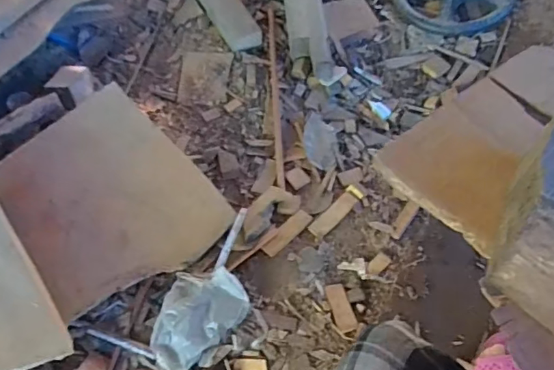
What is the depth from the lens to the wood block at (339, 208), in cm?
125.1
